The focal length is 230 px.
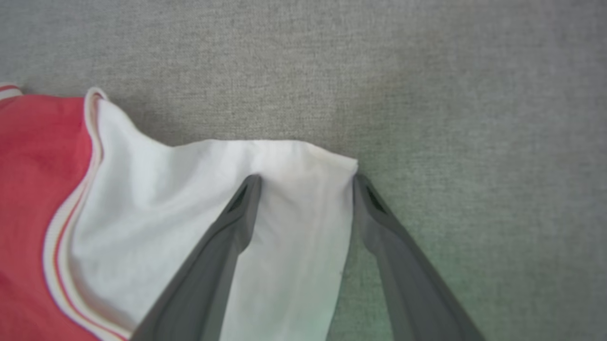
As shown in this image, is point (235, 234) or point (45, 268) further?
point (45, 268)

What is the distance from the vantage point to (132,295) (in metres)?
0.102

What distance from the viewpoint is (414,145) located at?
9.5cm

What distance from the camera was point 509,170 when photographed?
0.094 metres

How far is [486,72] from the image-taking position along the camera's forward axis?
9.4 cm

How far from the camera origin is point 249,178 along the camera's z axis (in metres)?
0.099

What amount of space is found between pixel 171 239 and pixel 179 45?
0.087 meters

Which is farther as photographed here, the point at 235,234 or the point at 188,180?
the point at 188,180

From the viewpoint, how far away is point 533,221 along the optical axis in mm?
93

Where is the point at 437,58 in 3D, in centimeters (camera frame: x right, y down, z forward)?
(5.7, -4.7, 9.5)

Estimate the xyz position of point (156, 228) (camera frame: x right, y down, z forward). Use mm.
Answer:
(-65, 27, 102)

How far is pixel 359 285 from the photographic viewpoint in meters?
0.096

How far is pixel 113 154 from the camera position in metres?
0.100

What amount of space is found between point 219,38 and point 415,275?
0.384 feet

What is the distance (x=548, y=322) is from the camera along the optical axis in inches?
3.68

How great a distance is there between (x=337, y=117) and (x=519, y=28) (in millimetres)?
88

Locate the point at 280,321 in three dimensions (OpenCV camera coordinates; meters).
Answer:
(-0.010, 0.066, 0.099)

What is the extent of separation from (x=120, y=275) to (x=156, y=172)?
0.052m

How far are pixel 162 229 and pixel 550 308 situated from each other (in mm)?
173

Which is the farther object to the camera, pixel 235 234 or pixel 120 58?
pixel 120 58
